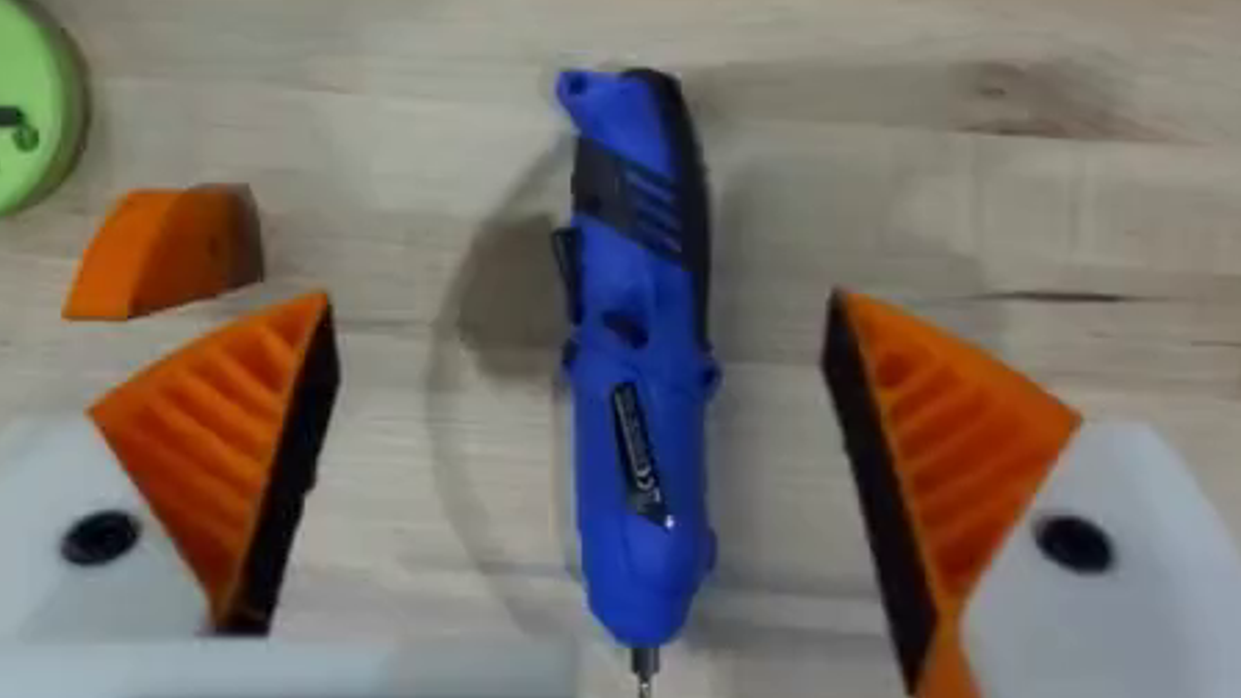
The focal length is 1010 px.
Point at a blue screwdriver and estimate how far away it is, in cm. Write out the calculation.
Position in the image: (632, 245)
Endpoints: (622, 73), (659, 670)
Size in the image = √((659 - 622)² + (670 - 73)²) = 598 px
Actual size ≈ 21.4 cm
Distance = focal length · actual size / size in the image = 1010 · 21.4 / 598 = 36.1 cm
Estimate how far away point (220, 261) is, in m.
0.366
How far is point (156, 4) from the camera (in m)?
0.382
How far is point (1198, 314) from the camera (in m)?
0.371
